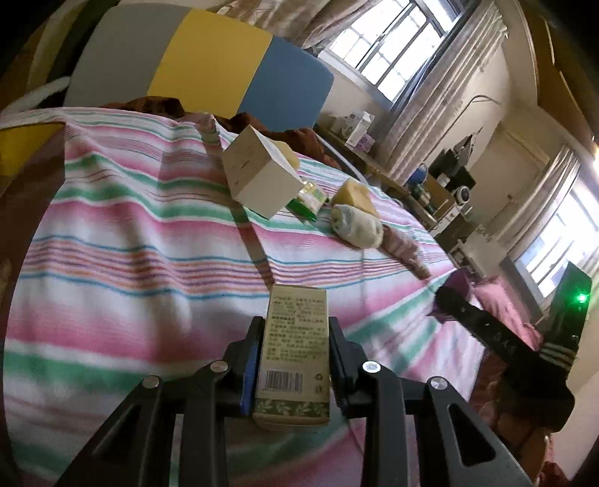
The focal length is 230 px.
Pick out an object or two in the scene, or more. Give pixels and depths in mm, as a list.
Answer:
- pink striped sock [404,248]: 349 mm
- striped bedspread [131,262]: 115 mm
- tall green-printed carton [294,352]: 94 mm
- rolled pale sock [357,226]: 279 mm
- green snack packet [308,200]: 280 mm
- white box [258,175]: 187 mm

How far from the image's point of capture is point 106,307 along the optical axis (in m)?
0.090

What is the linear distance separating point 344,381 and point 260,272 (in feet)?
0.362

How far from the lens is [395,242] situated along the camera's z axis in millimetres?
348

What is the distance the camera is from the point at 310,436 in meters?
0.098

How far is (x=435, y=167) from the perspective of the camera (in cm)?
199.6

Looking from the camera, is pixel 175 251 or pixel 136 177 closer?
pixel 175 251

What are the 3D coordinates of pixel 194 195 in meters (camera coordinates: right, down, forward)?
(-0.092, -0.060, 0.190)

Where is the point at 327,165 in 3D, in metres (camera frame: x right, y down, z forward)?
(0.082, -0.240, 0.535)

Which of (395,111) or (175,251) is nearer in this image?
(175,251)

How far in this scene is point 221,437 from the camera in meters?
0.050

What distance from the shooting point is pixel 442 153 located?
6.179 ft

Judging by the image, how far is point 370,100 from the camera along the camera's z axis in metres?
1.246

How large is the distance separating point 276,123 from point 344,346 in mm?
994

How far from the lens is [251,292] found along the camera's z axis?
0.497 ft

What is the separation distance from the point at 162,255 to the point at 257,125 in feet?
2.186

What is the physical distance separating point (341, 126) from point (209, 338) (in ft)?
4.843

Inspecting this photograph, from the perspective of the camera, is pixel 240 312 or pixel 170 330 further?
pixel 240 312
